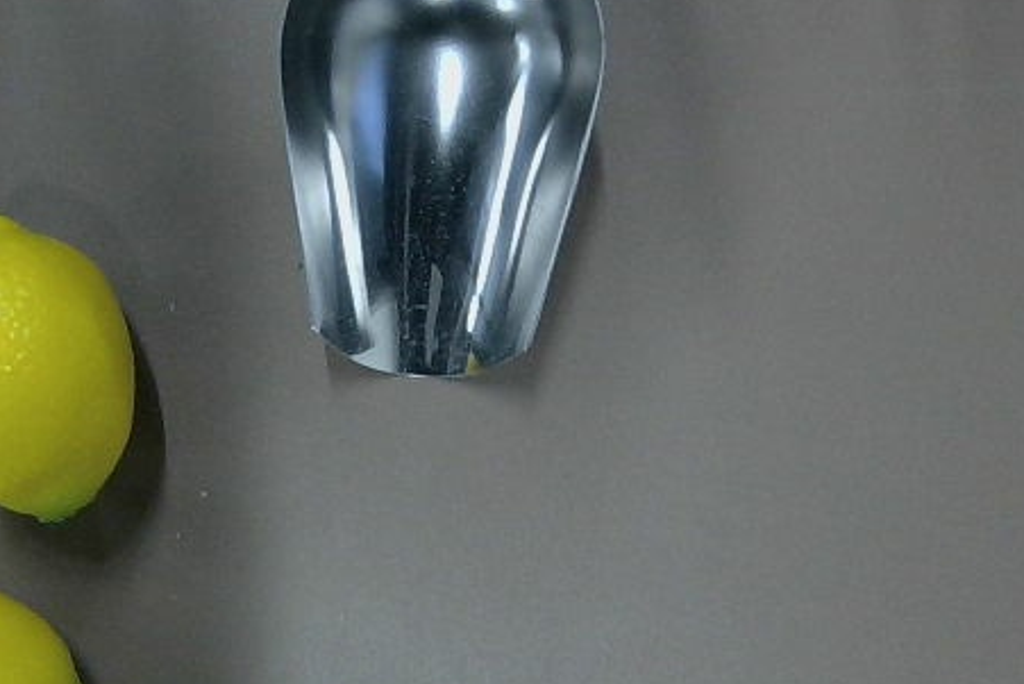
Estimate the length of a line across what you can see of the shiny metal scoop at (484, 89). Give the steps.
Real size ≈ 9.6 cm
Endpoints: (284, 89), (598, 89)
Apparent size = 598 - 284 = 314 px
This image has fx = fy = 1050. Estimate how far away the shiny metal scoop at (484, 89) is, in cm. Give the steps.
Distance = focal length * real size / apparent size = 1050 * 9.6 / 314 = 32.1 cm
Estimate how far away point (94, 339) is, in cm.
31.2
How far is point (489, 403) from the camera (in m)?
0.357
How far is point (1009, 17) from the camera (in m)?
0.350
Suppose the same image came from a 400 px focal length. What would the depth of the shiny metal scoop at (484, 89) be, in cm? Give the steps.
Distance = focal length * real size / apparent size = 400 * 9.6 / 314 = 12.2 cm
